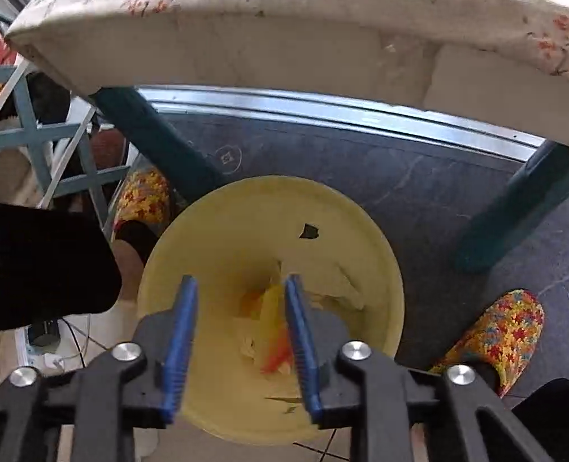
Input: Where along the depth axis is pixel [332, 273], counting from the camera? (in inches) Just the number.
Output: 16.4
Input: Where along the depth axis is pixel [134, 191], counting from the camera? (in inches) Just the number.
Output: 21.5
Input: Where along the depth axis is pixel [482, 226], counting from the camera? (in inches) Just the number.
Output: 14.0
